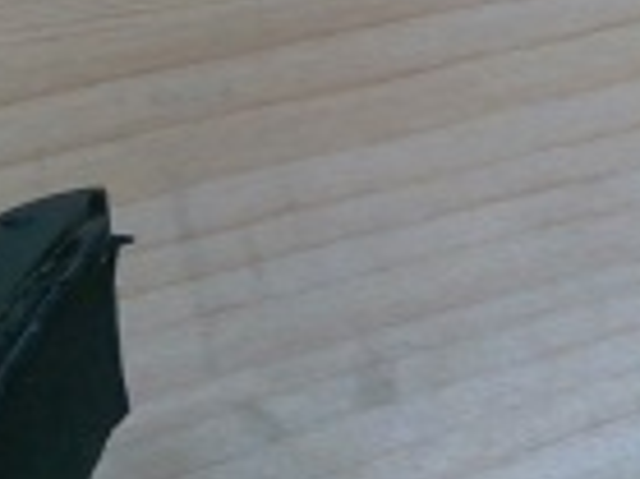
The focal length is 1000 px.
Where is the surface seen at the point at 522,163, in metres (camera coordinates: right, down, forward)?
(0.032, -0.012, 0.156)

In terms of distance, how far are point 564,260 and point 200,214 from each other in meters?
0.055

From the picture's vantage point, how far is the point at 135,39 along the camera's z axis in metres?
0.164

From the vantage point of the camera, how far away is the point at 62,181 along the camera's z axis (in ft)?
0.496

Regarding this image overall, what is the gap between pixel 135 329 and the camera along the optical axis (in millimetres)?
141

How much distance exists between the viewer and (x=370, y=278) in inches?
5.75

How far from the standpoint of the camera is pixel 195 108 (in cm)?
15.8

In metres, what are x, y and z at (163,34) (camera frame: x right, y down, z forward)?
(-0.026, -0.034, 0.165)

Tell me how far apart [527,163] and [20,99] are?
0.263 ft

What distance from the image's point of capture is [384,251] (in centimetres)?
14.8

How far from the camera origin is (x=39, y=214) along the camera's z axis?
9.3cm

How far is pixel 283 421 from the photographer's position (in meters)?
0.136

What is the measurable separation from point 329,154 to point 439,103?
21 mm

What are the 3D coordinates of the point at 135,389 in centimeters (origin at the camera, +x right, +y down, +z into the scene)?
(-2.5, 2.0, 13.7)

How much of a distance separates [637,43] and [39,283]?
12.1cm

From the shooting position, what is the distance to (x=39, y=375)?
80mm

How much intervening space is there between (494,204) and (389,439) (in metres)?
0.040

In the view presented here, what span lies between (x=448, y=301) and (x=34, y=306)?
76mm
